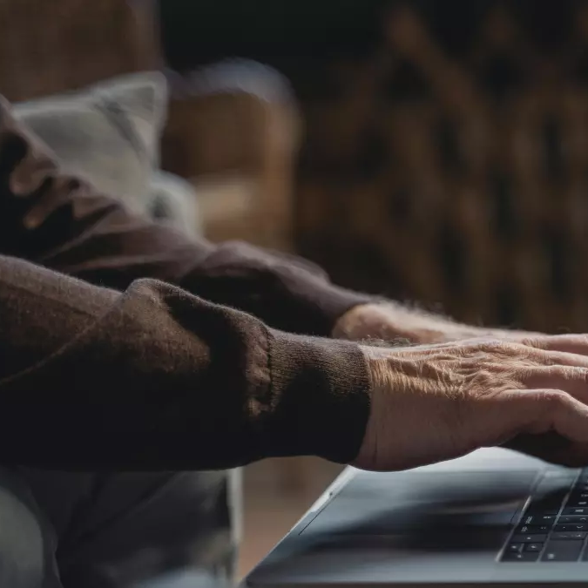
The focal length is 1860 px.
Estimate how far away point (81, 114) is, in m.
1.402
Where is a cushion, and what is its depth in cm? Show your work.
Location: (105, 131)
Opposite edges: (16, 104), (158, 149)
Size in the image = √((158 − 16)² + (149 − 104)²) = 149 px
True size ≈ 11.2 cm
Depth = focal length × true size ÷ size in the image = 1860 × 11.2 ÷ 149 = 139.8 cm
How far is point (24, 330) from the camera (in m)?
0.836
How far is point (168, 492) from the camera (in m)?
1.023
